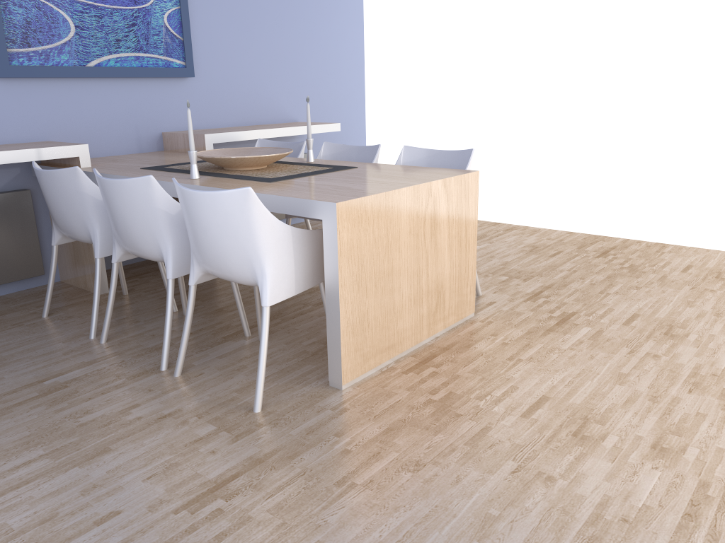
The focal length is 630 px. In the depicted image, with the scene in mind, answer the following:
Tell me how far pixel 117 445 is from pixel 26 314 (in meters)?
1.60

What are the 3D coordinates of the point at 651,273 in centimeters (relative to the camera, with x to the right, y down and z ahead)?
(172, 1, 373)

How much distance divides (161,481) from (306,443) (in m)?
0.45

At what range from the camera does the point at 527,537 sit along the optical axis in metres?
1.58

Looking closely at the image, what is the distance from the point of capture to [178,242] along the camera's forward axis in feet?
8.42

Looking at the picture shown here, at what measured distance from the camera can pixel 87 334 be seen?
298cm

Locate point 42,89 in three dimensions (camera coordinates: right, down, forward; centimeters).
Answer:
(-183, -104, 358)

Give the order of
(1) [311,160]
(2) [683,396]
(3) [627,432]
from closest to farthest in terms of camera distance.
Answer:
(3) [627,432] < (2) [683,396] < (1) [311,160]

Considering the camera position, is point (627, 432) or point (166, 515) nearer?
point (166, 515)

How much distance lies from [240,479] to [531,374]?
1.22 meters

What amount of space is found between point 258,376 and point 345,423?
14.0 inches

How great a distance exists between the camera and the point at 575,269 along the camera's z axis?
12.7 ft

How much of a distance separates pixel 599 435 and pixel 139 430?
1527 mm

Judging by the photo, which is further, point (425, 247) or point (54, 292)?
point (54, 292)

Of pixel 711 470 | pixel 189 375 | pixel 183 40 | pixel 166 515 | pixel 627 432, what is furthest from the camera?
pixel 183 40

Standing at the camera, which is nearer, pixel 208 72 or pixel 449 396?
pixel 449 396

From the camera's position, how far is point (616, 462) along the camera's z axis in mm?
1887

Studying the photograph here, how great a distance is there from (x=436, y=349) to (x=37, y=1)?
9.38 feet

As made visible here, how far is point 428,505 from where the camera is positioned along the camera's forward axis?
171cm

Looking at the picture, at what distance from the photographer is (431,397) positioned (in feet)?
7.57

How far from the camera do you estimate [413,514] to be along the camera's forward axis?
1.68 metres

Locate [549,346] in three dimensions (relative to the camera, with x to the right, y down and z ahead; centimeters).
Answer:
(81, 33, 273)

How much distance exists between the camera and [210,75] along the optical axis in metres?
4.45
